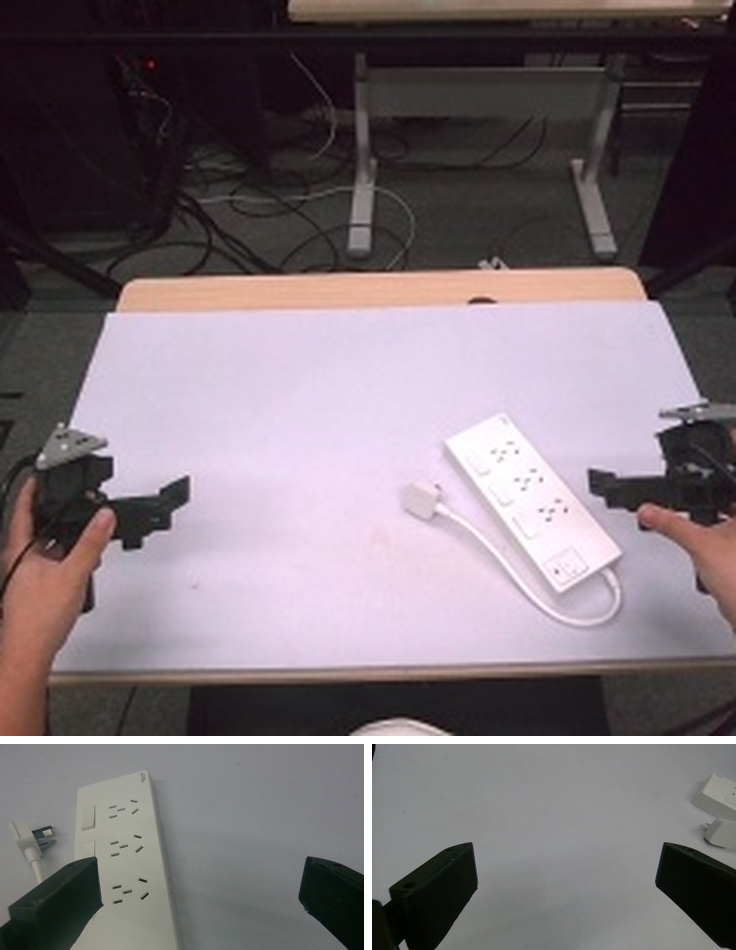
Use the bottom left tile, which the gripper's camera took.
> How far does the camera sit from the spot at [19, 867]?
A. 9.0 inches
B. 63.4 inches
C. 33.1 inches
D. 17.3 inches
A. 9.0 inches
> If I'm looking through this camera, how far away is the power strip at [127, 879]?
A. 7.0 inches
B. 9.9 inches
A. 7.0 inches
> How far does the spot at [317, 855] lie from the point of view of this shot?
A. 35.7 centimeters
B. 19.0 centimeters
B. 19.0 centimeters
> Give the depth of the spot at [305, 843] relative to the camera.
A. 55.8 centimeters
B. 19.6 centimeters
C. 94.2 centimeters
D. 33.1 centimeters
B. 19.6 centimeters
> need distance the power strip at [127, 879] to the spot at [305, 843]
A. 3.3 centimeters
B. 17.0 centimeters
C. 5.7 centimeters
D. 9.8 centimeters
B. 17.0 centimeters
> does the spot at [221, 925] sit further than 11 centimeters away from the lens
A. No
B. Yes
B. Yes
